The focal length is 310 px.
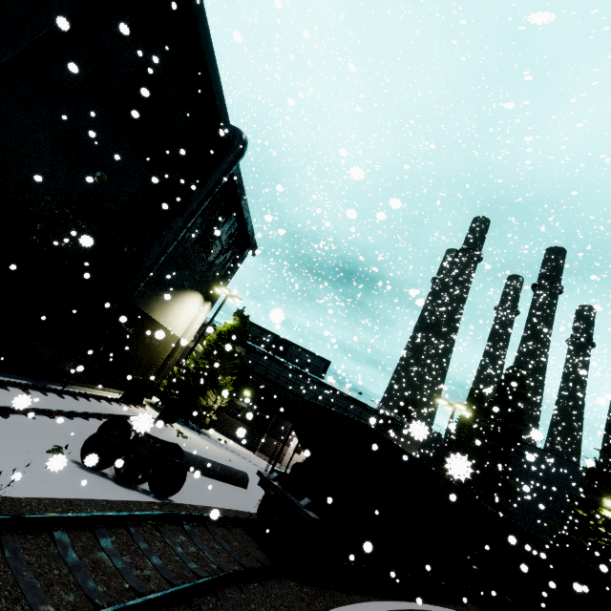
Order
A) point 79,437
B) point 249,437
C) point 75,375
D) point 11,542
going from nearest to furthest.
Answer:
point 11,542 < point 79,437 < point 75,375 < point 249,437

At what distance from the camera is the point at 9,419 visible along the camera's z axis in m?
8.17

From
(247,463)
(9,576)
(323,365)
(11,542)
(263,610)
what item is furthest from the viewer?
(323,365)

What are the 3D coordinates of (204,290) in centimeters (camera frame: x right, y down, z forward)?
(-835, -123, 2531)

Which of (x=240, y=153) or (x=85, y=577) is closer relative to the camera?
(x=85, y=577)

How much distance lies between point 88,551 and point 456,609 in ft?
52.1

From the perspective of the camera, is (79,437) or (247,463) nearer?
(79,437)

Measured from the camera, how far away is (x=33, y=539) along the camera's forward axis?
479 cm

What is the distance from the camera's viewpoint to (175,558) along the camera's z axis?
6.21m

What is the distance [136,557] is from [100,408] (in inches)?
405

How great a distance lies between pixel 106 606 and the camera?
4.20 meters

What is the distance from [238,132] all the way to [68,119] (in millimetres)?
9259

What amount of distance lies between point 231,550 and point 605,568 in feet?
24.4

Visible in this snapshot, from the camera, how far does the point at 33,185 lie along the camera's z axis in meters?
10.5

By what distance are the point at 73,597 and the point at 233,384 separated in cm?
2330

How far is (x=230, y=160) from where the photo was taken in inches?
680

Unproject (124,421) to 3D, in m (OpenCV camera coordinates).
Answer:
(-6.18, 3.96, 10.44)

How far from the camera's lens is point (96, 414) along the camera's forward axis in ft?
39.5

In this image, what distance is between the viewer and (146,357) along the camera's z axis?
71.2 feet

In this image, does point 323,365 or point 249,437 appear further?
point 323,365

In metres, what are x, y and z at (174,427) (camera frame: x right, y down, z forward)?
(-7.90, 7.33, 18.39)

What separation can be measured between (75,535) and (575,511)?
1475 inches

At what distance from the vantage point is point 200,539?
7422mm
